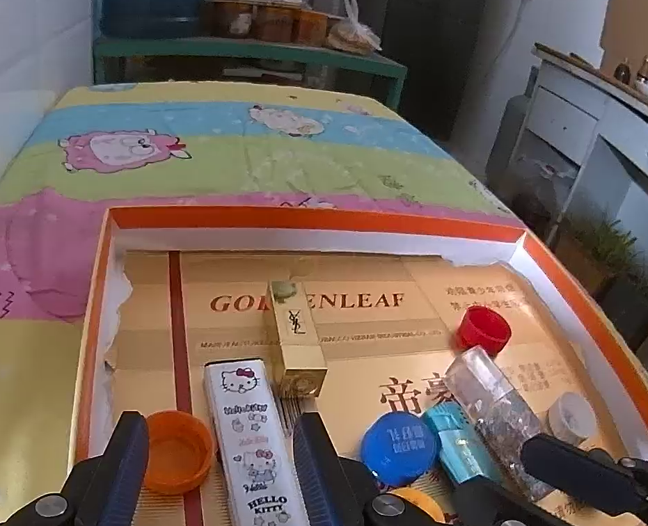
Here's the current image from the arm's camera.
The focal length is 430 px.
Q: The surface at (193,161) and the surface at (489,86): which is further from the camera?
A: the surface at (489,86)
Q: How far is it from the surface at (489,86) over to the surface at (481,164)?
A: 1.5 feet
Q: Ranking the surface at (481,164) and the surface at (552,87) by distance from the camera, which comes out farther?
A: the surface at (481,164)
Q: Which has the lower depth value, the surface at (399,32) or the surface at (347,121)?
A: the surface at (347,121)
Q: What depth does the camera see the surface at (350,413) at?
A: 0.6 feet
